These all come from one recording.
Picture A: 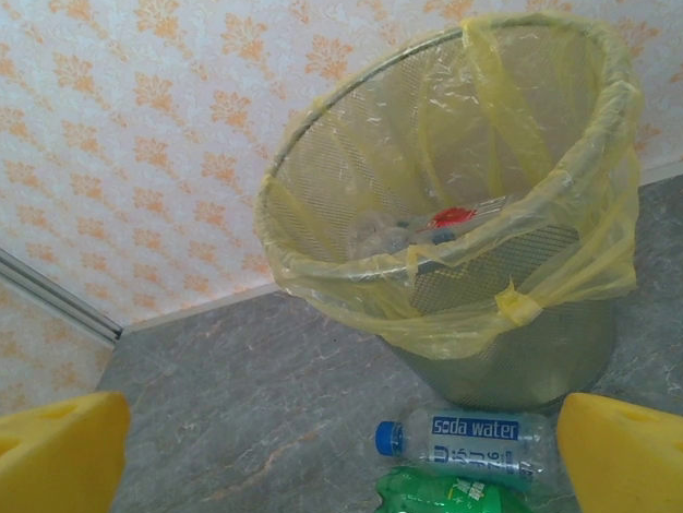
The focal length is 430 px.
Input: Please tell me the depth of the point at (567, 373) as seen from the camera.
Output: 14.2 inches or so.
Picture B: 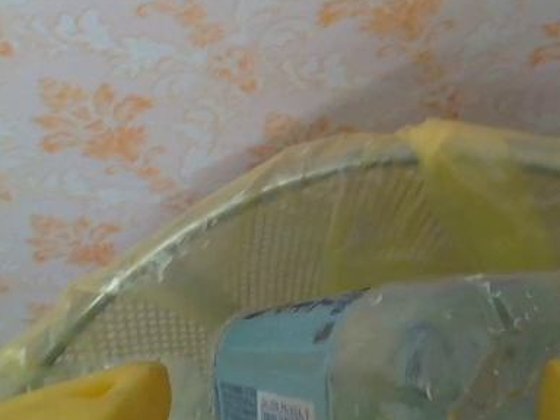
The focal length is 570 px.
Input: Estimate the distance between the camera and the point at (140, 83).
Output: About 9.6 inches from the camera.
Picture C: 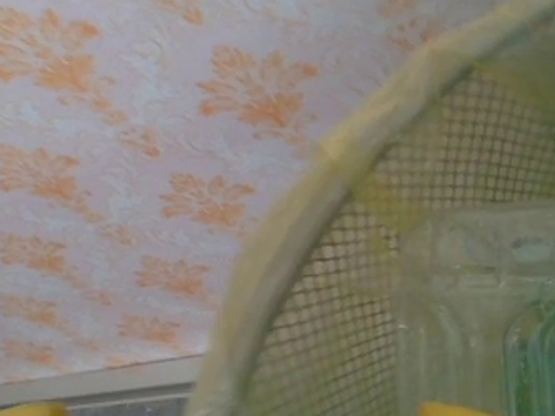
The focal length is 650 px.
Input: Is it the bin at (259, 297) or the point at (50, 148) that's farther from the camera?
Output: The point at (50, 148) is deeper.
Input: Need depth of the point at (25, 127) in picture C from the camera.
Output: Its depth is about 12.5 inches.
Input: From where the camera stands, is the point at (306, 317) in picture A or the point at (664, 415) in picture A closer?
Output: The nearer one is the point at (664, 415) in picture A.
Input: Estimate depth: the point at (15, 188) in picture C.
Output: 14.2 inches.
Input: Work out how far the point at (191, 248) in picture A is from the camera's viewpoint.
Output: Roughly 28.7 inches.
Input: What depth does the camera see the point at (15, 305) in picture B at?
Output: Approximately 15.1 inches.
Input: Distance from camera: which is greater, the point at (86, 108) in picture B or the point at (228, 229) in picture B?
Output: That's the point at (86, 108) in picture B.
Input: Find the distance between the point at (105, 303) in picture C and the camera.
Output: Roughly 18.8 inches from the viewpoint.
